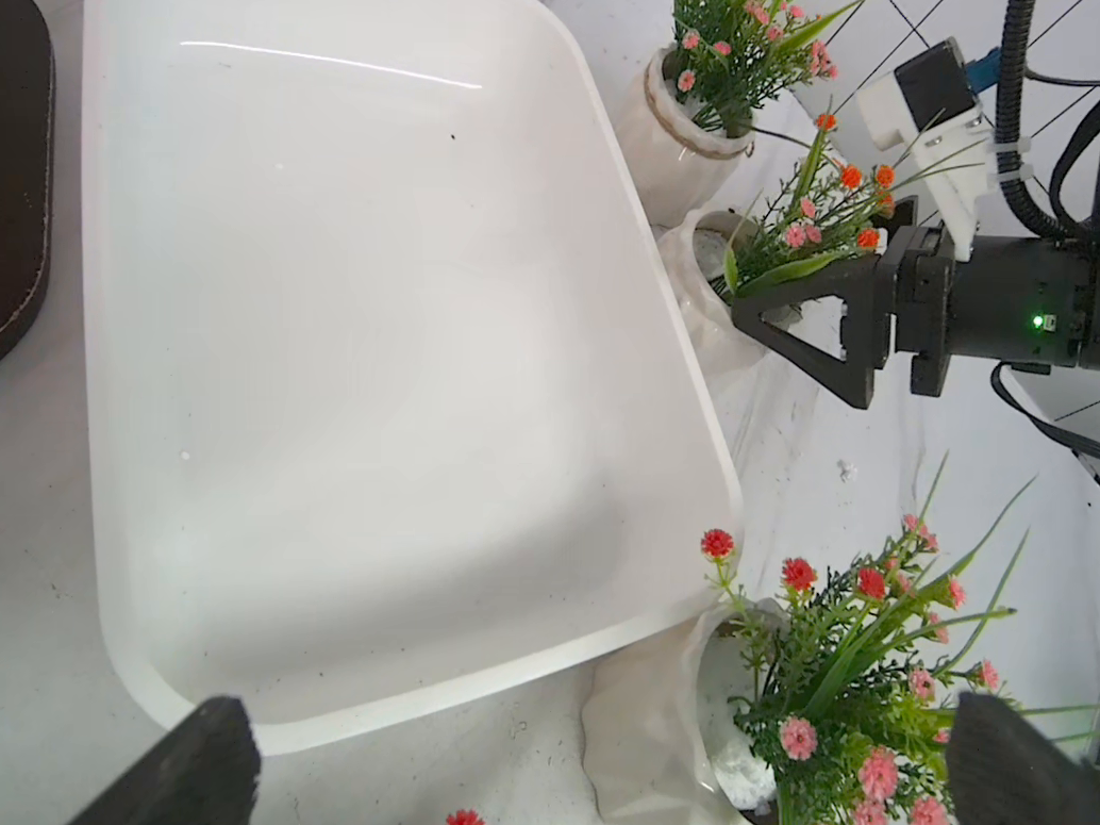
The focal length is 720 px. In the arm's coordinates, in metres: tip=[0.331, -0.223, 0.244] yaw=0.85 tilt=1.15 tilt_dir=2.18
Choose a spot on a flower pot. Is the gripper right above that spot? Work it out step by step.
Flower pot: at (675, 157)
Where the gripper would land: (289, 816)
Gap right in the picture: about 0.150 m
Gap up in the picture: about 0.329 m
Picture right, in the arm's axes = (cos(yaw), sin(yaw)) = (cos(0.85), sin(0.85)) = (0.660, 0.751)
Picture up, in the arm's axes = (-sin(yaw), cos(yaw)) = (-0.751, 0.660)
Move = gap right * picture right + gap up * picture up = 0.150 * (0.660, 0.751) + 0.329 * (-0.751, 0.660) = (-0.148, 0.330) m
Target = tip + move = (0.331, -0.223) + (-0.148, 0.330) = (0.183, 0.107) m
Length of the move = sqrt((-0.148)^2 + 0.330^2) = 0.362 m
Lined up (within 0.02 m)? 0.362 >= 0.02, so no
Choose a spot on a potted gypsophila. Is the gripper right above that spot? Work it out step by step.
Potted gypsophila: at (746, 46)
Where the gripper would land: (289, 816)
Gap right in the picture: about 0.164 m
Gap up in the picture: about 0.368 m
Picture right, in the arm's axes = (cos(yaw), sin(yaw)) = (cos(0.85), sin(0.85)) = (0.660, 0.751)
Picture up, in the arm's axes = (-sin(yaw), cos(yaw)) = (-0.751, 0.660)
Move = gap right * picture right + gap up * picture up = 0.164 * (0.660, 0.751) + 0.368 * (-0.751, 0.660) = (-0.168, 0.366) m
Target = tip + move = (0.331, -0.223) + (-0.168, 0.366) = (0.163, 0.143) m
Length of the move = sqrt((-0.168)^2 + 0.366^2) = 0.403 m
Lined up (within 0.02 m)? 0.403 >= 0.02, so no
